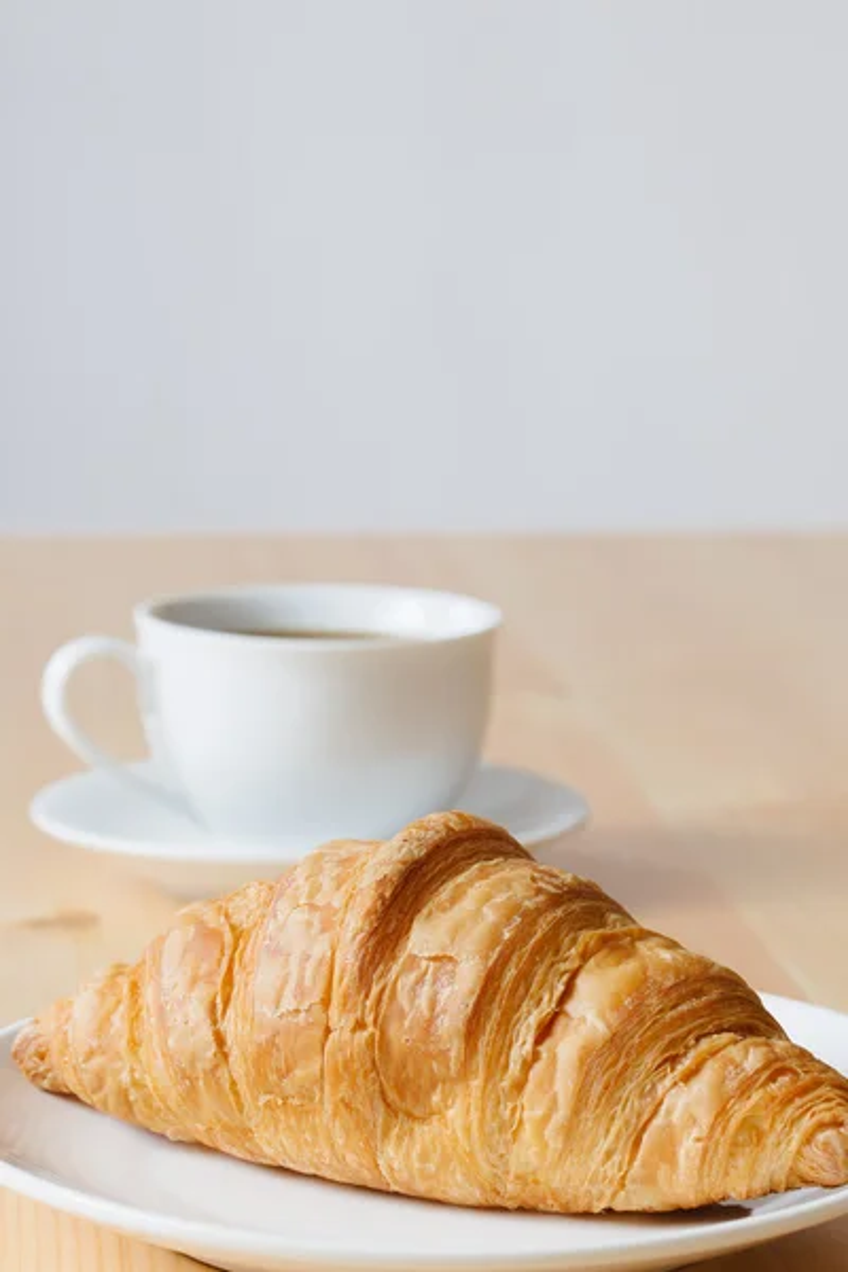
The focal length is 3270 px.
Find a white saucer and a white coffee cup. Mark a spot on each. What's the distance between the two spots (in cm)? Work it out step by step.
White saucer: pixel (238, 863), depth ≈ 79.9 cm
White coffee cup: pixel (297, 707), depth ≈ 83.0 cm
Difference across the image ≈ 4.0 cm
Depth difference = 83.0 - 79.9 = 3.1 cm
Total distance = √(difference across the image² + depth difference²) = √(4.0² + 3.1²) = 5.1 cm
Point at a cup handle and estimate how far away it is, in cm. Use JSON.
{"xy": [73, 728], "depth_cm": 87.3}
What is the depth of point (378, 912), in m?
0.620
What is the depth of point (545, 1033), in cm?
61.3
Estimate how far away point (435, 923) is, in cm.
62.1
